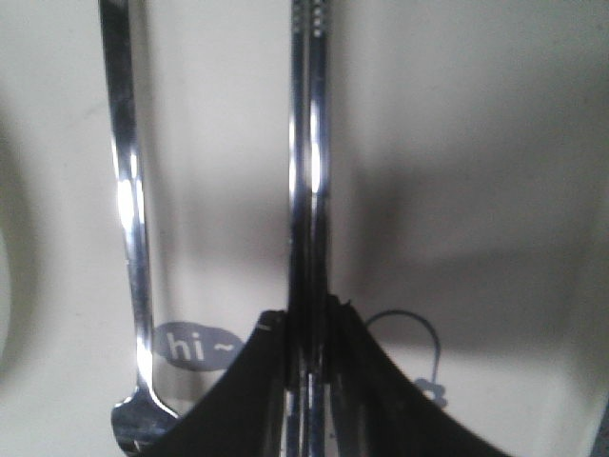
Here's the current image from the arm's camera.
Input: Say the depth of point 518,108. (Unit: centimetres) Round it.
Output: 11 cm
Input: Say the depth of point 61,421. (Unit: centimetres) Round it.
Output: 17 cm
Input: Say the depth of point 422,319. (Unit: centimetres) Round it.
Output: 13 cm
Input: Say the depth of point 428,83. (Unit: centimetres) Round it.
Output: 11 cm
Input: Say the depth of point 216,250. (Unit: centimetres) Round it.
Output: 13 cm
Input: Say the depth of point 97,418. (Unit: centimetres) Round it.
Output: 17 cm
